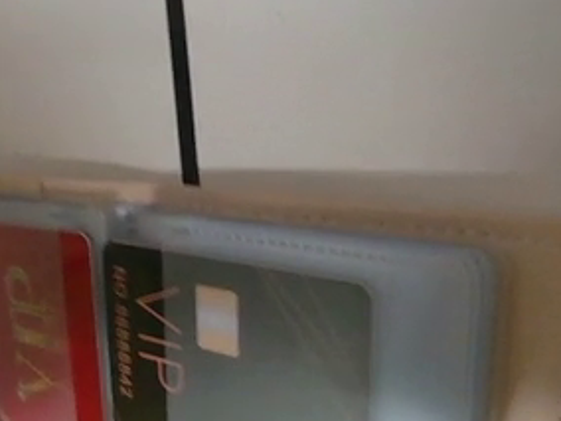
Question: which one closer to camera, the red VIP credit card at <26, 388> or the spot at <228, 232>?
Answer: the spot at <228, 232>

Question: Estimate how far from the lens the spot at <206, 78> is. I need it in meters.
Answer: 0.133 m

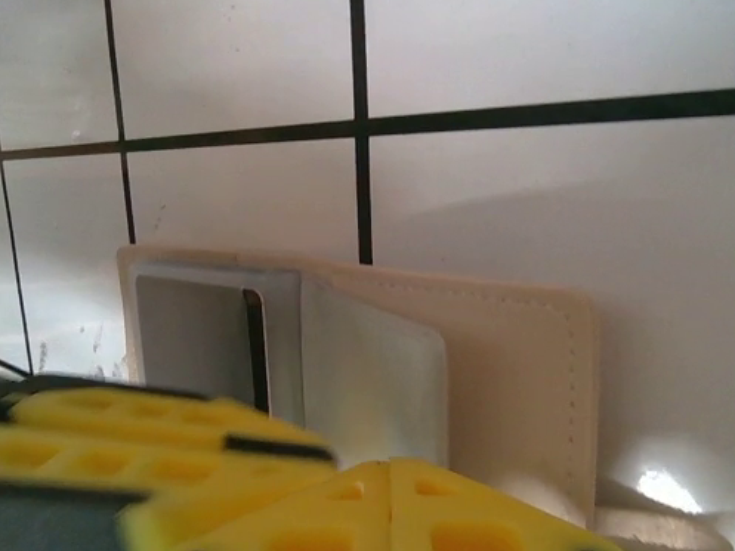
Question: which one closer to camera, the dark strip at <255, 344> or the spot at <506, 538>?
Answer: the spot at <506, 538>

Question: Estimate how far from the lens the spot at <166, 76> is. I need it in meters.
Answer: 0.168 m

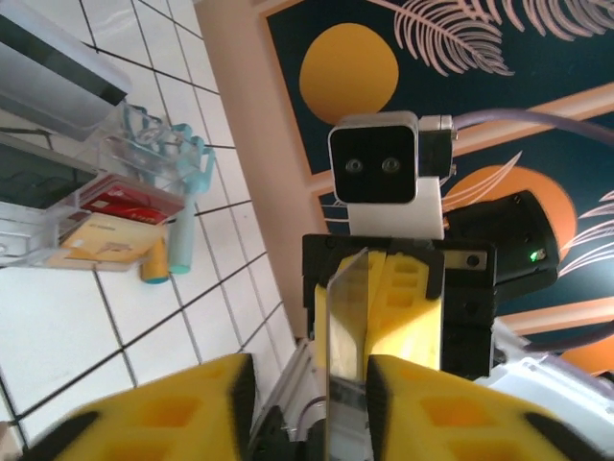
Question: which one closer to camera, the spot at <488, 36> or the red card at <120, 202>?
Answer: the red card at <120, 202>

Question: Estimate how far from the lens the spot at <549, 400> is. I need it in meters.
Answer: 0.323 m

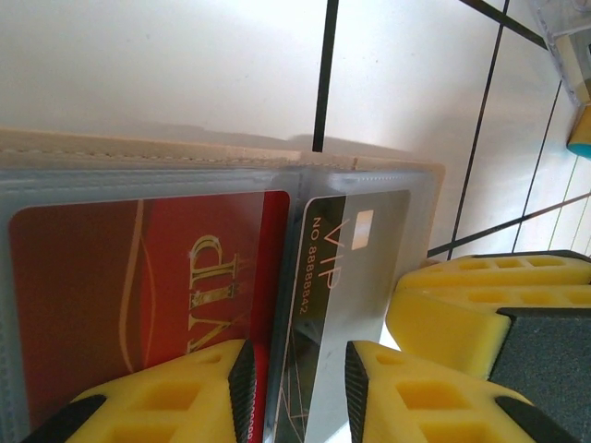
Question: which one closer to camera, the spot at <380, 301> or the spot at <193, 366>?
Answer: the spot at <193, 366>

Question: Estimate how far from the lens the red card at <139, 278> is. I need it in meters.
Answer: 0.067 m

